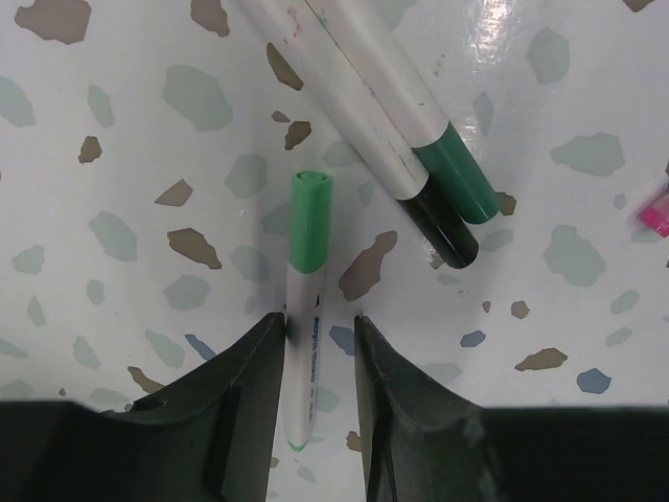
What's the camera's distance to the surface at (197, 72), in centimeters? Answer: 11.4 centimeters
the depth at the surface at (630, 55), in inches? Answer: 4.3 inches
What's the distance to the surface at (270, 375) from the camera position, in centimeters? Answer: 11.2 centimeters
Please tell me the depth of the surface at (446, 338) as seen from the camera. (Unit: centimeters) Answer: 15.7 centimeters
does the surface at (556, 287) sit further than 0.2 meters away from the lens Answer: No
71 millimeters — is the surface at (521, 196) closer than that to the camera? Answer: No
